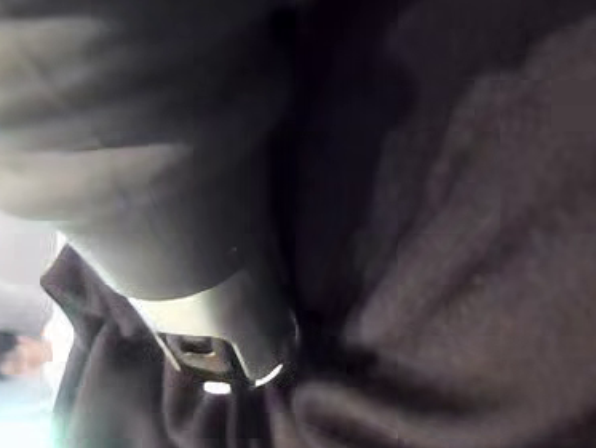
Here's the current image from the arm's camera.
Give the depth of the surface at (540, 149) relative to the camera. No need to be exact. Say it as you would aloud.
Five centimetres.
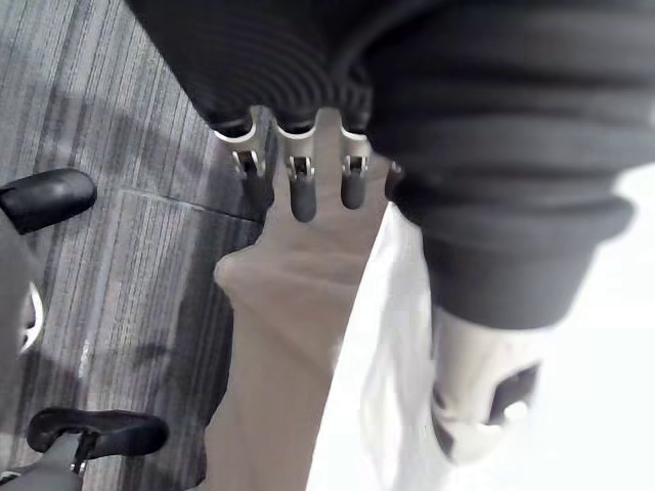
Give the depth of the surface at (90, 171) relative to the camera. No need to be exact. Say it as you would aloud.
Fifty-five centimetres.
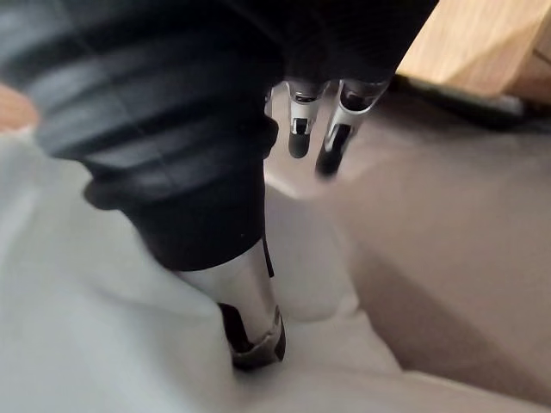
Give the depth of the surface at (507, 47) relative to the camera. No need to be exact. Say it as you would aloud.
Nineteen centimetres.
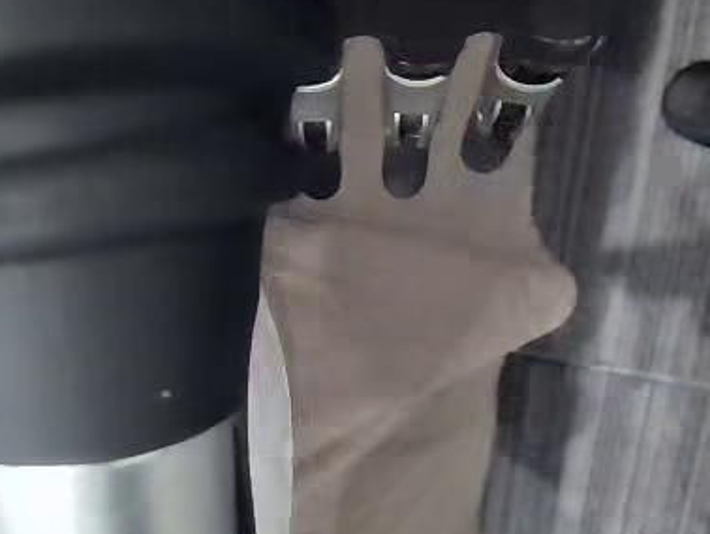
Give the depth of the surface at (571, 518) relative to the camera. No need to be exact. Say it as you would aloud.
Sixty-two centimetres.
